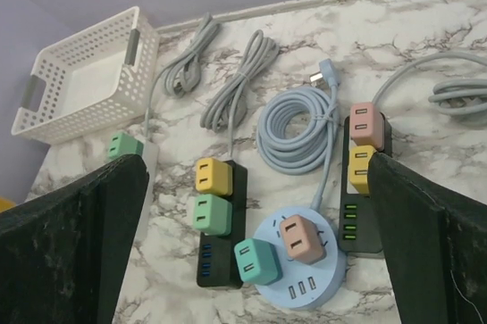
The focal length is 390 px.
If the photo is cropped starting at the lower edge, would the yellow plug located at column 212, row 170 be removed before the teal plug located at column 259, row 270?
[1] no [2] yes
1
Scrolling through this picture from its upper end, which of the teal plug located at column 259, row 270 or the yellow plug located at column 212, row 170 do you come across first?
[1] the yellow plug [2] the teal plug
1
